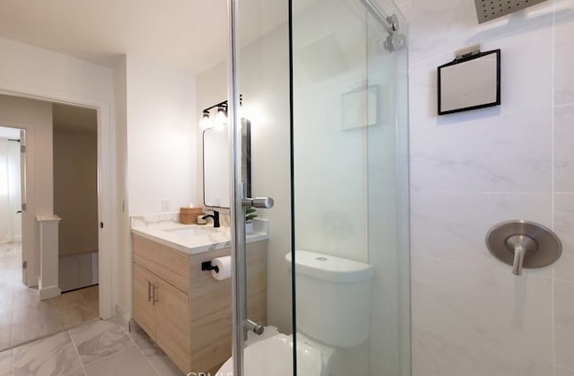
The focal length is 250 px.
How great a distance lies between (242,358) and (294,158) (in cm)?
59

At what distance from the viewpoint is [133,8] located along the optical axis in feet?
5.03

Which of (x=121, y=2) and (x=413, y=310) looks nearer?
(x=413, y=310)

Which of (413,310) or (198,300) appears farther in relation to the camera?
(198,300)

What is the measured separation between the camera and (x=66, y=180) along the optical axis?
4.15 m

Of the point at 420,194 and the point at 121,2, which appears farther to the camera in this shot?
the point at 121,2

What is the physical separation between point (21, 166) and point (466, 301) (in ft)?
15.1

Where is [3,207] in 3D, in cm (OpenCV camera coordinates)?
(-565, 38, 507)

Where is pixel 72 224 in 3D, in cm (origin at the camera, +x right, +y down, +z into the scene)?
(-346, 58, 410)

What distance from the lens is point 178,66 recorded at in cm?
224

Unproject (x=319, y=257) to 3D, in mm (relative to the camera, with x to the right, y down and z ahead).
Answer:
(110, 237, 854)

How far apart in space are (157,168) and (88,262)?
2.62m

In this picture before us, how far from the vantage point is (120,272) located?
7.09 feet

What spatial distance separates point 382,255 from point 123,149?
2.08m

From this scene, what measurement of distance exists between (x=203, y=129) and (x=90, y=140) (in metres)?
3.40

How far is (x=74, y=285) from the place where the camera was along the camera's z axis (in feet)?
10.0

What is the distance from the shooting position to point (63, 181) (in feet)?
13.5

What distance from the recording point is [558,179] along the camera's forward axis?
71cm

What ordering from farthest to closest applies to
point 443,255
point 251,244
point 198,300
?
1. point 198,300
2. point 443,255
3. point 251,244

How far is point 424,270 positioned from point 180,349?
136 centimetres

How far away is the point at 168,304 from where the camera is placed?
1525 mm

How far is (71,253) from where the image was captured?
3.92 m

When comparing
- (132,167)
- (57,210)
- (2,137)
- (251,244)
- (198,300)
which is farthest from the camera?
(2,137)
